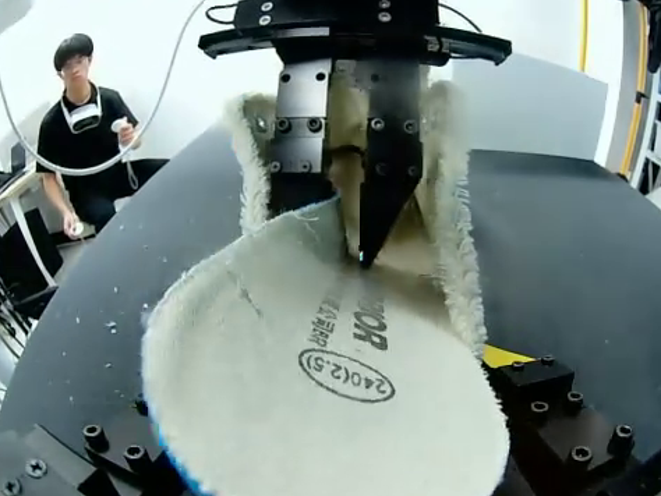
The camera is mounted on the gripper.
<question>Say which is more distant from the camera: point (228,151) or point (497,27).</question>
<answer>Point (497,27)</answer>
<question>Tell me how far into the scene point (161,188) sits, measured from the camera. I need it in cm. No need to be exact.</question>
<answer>30 centimeters</answer>
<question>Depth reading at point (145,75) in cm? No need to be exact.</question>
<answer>122 centimeters</answer>
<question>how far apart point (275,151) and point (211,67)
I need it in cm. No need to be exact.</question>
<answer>157 centimeters</answer>
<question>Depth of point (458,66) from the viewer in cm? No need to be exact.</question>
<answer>28 centimeters</answer>
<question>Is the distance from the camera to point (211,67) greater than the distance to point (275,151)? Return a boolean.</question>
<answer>True</answer>
